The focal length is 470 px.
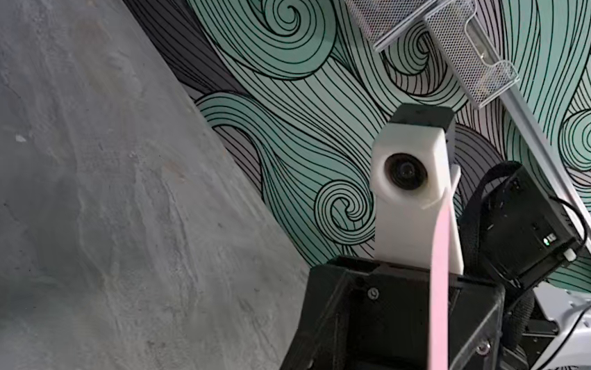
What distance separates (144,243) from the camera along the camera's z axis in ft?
1.792

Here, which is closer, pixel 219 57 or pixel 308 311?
pixel 308 311

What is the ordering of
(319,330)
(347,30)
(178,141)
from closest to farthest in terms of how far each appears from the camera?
(319,330) < (178,141) < (347,30)

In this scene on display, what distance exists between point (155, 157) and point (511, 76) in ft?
1.570

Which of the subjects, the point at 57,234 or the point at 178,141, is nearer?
the point at 57,234

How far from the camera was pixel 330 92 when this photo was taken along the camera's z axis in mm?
792

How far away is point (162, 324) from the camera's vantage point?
49.6 cm

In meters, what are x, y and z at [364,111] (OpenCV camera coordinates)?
(0.117, -0.112, 0.778)

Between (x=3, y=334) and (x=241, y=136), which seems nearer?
(x=3, y=334)

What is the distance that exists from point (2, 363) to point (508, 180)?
1.197 ft

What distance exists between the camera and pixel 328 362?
0.810ft

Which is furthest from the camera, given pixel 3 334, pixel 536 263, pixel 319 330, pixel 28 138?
pixel 28 138

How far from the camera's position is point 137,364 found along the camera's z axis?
1.483 feet

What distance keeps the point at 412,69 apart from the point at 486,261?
500 millimetres

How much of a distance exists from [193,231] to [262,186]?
25.5cm

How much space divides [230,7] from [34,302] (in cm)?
53.9

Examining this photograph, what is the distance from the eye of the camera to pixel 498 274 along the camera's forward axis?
0.293 m

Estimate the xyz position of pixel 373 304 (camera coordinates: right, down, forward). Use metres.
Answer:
(0.045, 0.063, 0.259)

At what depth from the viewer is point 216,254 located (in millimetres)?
622

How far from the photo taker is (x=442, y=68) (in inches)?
28.44

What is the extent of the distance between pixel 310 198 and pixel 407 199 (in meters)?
0.599

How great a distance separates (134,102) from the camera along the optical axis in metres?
0.679

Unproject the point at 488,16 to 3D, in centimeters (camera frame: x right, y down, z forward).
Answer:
(29.5, -24.4, 68.6)
